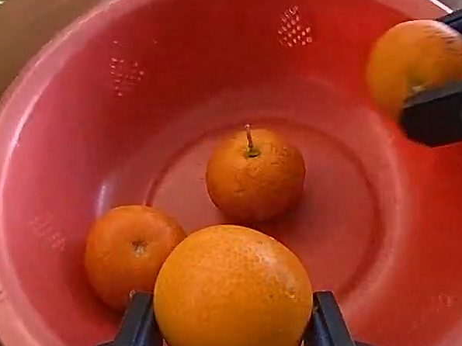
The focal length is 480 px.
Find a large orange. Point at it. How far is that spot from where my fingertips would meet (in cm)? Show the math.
Where the fingertips would meet: at (230, 309), depth ≈ 13.1 cm
Large orange: at (231, 288), depth ≈ 9.8 cm
Forward = object depth - fingertip depth = 9.8 - 13.1 = -3.3 cm
Right of the fingertips ≈ 0.0 cm
Down from the fingertips ≈ -1.3 cm
Total distance = sqrt(forward^2 + right^2 + down^2) = sqrt((-3.3)^2 + 0.0^2 + (-1.3)^2) = 3.5 cm
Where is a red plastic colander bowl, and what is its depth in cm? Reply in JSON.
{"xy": [429, 246], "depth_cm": 16.1}
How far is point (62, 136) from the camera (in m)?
0.180
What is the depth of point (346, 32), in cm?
19.6
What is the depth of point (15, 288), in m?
0.128
